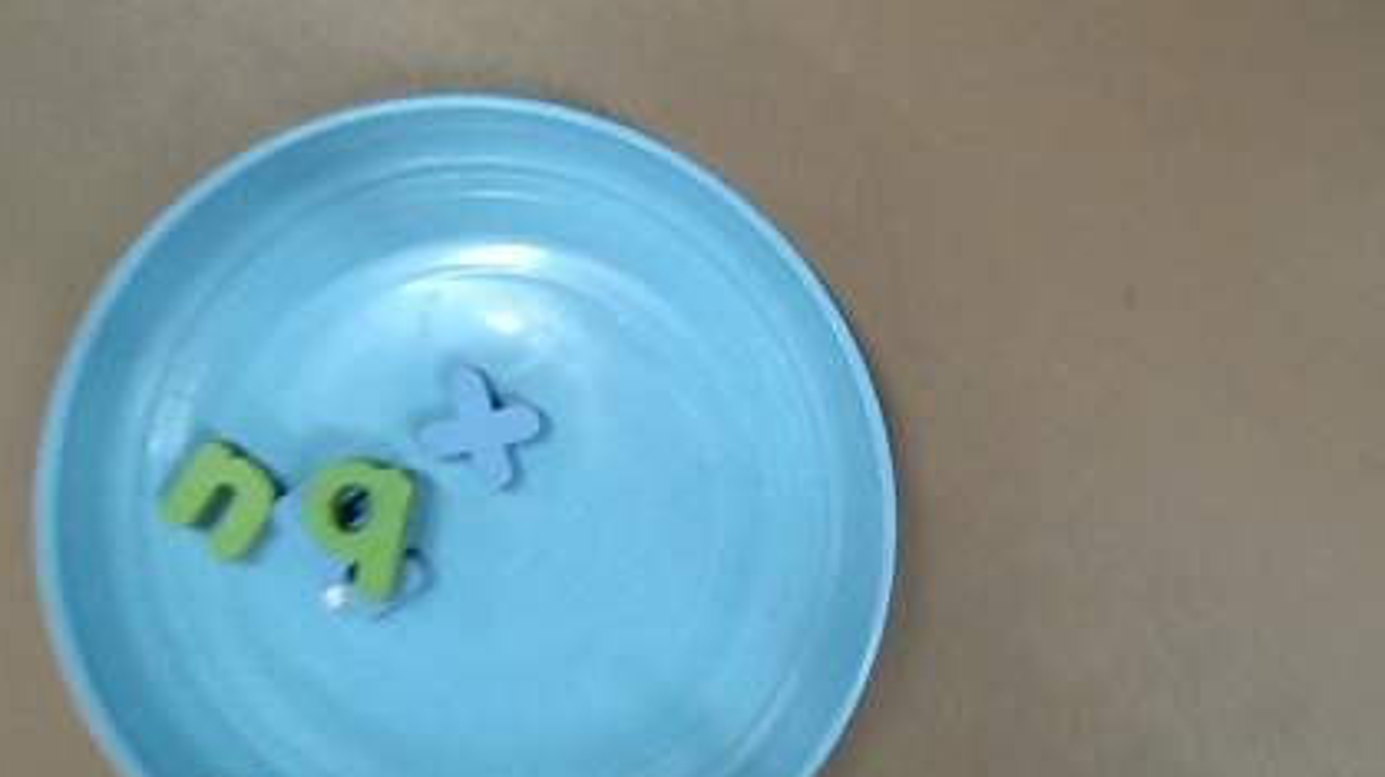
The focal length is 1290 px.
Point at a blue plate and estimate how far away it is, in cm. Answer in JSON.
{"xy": [758, 332], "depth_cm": 30.8}
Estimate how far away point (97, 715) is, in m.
0.30
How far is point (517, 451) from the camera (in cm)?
31.8
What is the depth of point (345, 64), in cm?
31.5
